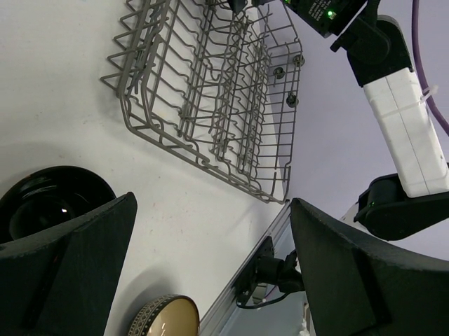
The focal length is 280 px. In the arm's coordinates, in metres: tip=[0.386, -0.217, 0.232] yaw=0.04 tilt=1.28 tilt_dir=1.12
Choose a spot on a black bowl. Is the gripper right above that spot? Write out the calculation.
Black bowl: at (55, 195)
Spot straight below the gripper: (40, 200)
Offset right in the image ≈ 0.012 m
Offset up in the image ≈ 0.005 m
Image right, in the arm's axes = (cos(yaw), sin(yaw)) = (cos(0.04), sin(0.04)) = (0.999, 0.040)
Image up, in the arm's axes = (-sin(yaw), cos(yaw)) = (-0.040, 0.999)
Move = offset right × image right + offset up × image up = 0.012 × (0.999, 0.040) + 0.005 × (-0.040, 0.999) = (0.012, 0.005) m
Target = tip + move = (0.386, -0.217) + (0.012, 0.005) = (0.398, -0.212) m
Distance to move = √(0.012² + 0.005²) = 0.013 m
Lined up (within 0.02 m)? 0.013 < 0.02, so yes
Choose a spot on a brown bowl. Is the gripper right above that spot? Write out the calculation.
Brown bowl: at (170, 315)
Spot straight below the gripper: (40, 200)
Offset right in the image ≈ 0.187 m
Offset up in the image ≈ -0.162 m
Image right, in the arm's axes = (cos(yaw), sin(yaw)) = (cos(0.04), sin(0.04)) = (0.999, 0.040)
Image up, in the arm's axes = (-sin(yaw), cos(yaw)) = (-0.040, 0.999)
Move = offset right × image right + offset up × image up = 0.187 × (0.999, 0.040) + (-0.162) × (-0.040, 0.999) = (0.193, -0.154) m
Target = tip + move = (0.386, -0.217) + (0.193, -0.154) = (0.579, -0.371) m
Distance to move = √(0.193² + (-0.154)²) = 0.247 m
Lined up (within 0.02 m)? 0.247 ≥ 0.02, so no
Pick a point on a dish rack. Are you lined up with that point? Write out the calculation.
Dish rack: at (205, 78)
Spot straight below the gripper: (40, 200)
Offset right in the image ≈ 0.265 m
Offset up in the image ≈ 0.230 m
Image right, in the arm's axes = (cos(yaw), sin(yaw)) = (cos(0.04), sin(0.04)) = (0.999, 0.040)
Image up, in the arm's axes = (-sin(yaw), cos(yaw)) = (-0.040, 0.999)
Move = offset right × image right + offset up × image up = 0.265 × (0.999, 0.040) + 0.230 × (-0.040, 0.999) = (0.256, 0.240) m
Target = tip + move = (0.386, -0.217) + (0.256, 0.240) = (0.642, 0.023) m
Distance to move = √(0.256² + 0.240²) = 0.351 m
Lined up (within 0.02 m)? 0.351 ≥ 0.02, so no
